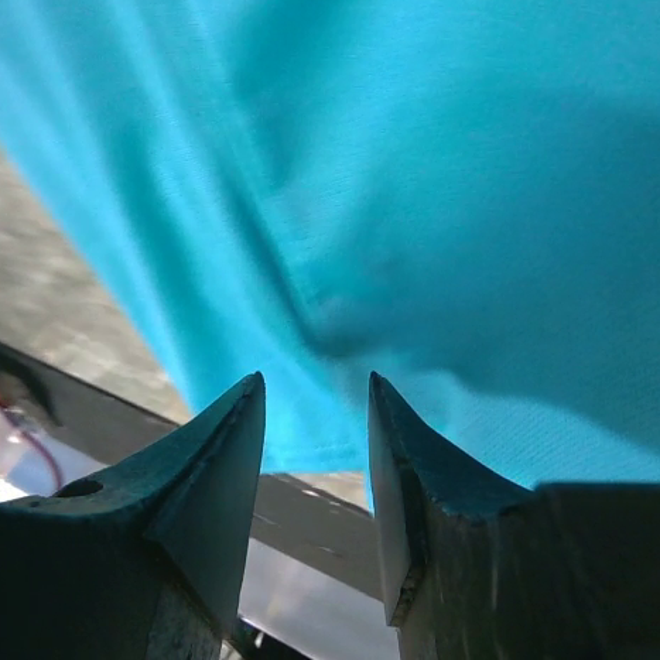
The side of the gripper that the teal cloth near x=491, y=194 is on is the right.
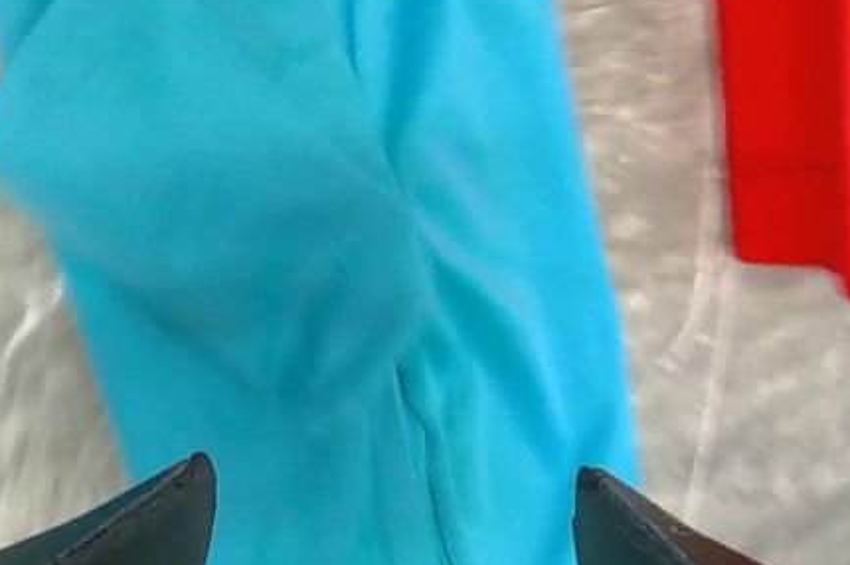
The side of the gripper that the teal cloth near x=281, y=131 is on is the left.
